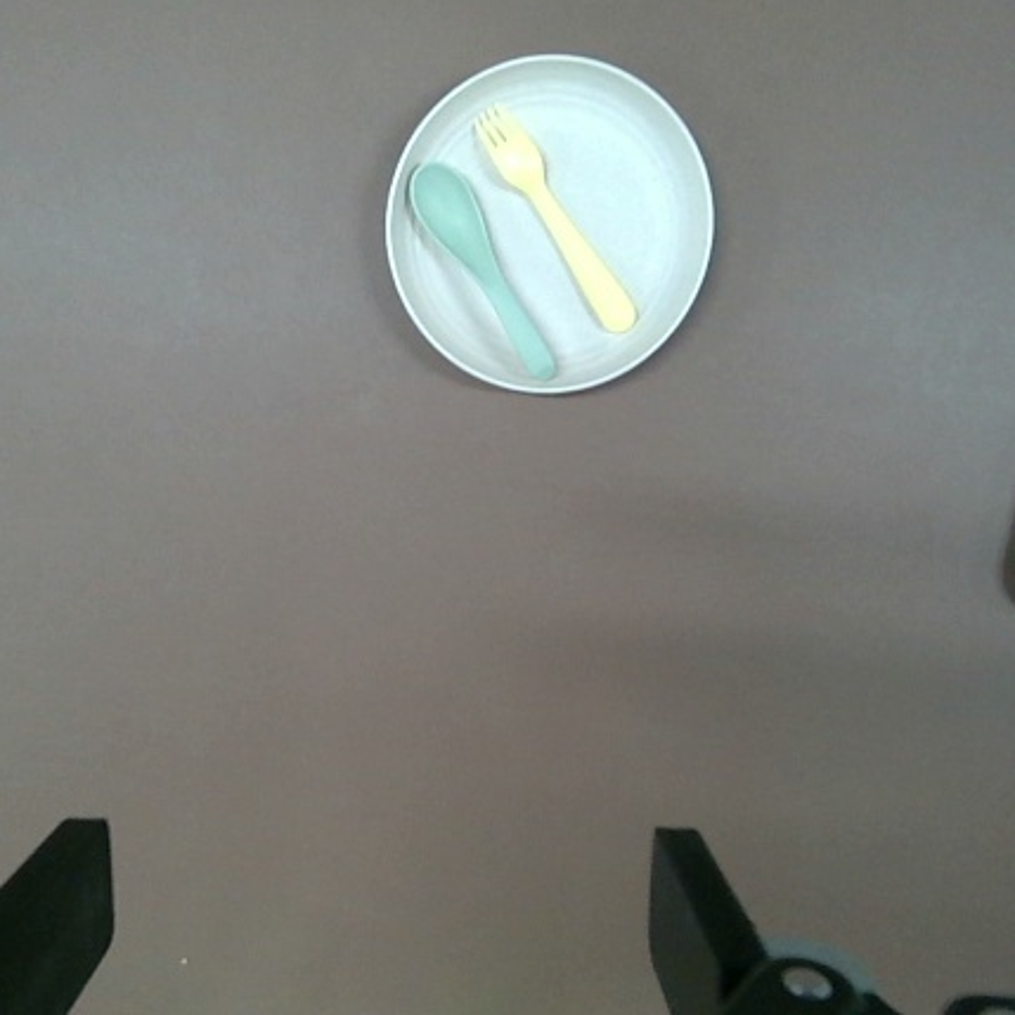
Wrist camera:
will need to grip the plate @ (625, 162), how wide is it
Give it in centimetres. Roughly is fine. ~20 centimetres
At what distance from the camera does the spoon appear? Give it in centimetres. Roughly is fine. ~57 centimetres
